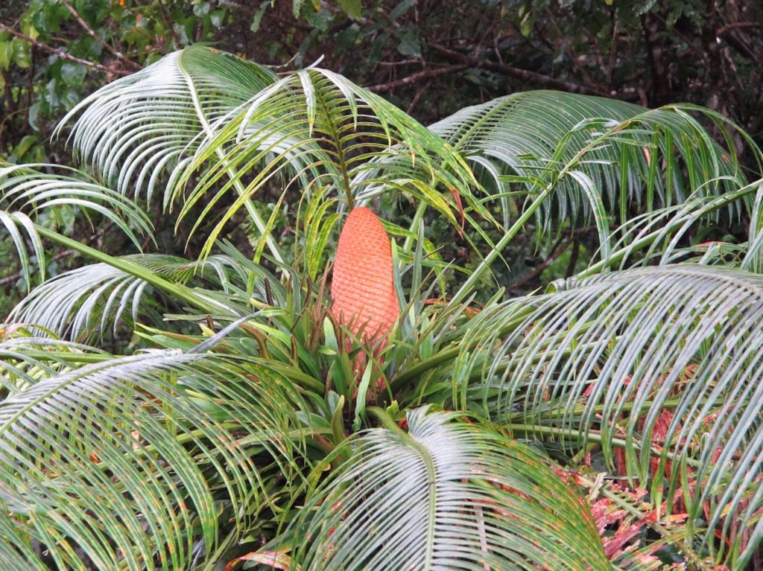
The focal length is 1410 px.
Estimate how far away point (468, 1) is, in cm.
528.9
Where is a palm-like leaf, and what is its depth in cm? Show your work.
Location: (445, 505)
Opposite edges: (308, 502), (590, 516)
Size in pixels = √((590 - 308)² + (516 - 502)²) = 282 px
True size ≈ 55.2 cm
Depth = focal length × true size / size in pixels = 1410 × 55.2 / 282 = 276.0 cm
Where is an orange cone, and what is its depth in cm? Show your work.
Location: (364, 281)
Opposite edges: (360, 207), (361, 371)
Size in pixels = √((361 - 360)² + (371 - 207)²) = 164 px
True size ≈ 39.4 cm
Depth = focal length × true size / size in pixels = 1410 × 39.4 / 164 = 338.7 cm
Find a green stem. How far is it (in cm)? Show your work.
Location: (231, 171)
Opposite edges: (178, 60), (280, 261)
Size in pixels = √((280 - 178)² + (261 - 60)²) = 225 px
True size ≈ 61.6 cm
Depth = focal length × true size / size in pixels = 1410 × 61.6 / 225 = 386.0 cm
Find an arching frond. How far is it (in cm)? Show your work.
Location: (593, 155)
Opposite edges: (431, 127), (758, 159)
Size in pixels = √((758 - 431)² + (159 - 127)²) = 329 px
True size ≈ 93.6 cm
Depth = focal length × true size / size in pixels = 1410 × 93.6 / 329 = 401.1 cm
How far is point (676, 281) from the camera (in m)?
2.82
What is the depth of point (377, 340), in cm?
335.3
